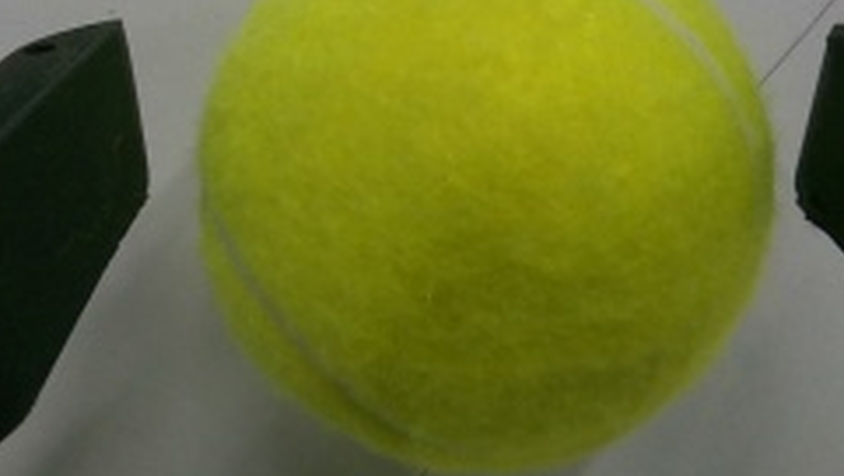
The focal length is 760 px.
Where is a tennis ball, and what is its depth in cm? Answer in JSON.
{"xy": [488, 169], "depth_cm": 7.1}
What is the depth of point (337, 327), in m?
0.075
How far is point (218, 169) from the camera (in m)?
0.080
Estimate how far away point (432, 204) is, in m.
0.071
